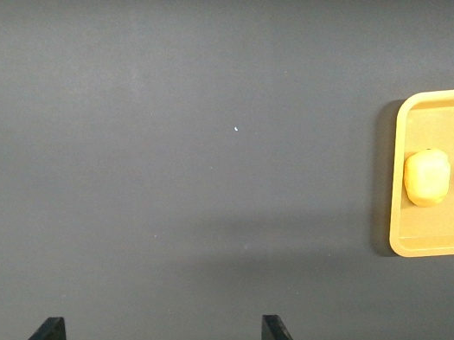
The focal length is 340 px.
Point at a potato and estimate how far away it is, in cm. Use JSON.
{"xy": [427, 176], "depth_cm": 50.7}
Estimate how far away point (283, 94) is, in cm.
52.9
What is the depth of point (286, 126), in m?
0.541
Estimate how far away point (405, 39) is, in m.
0.508
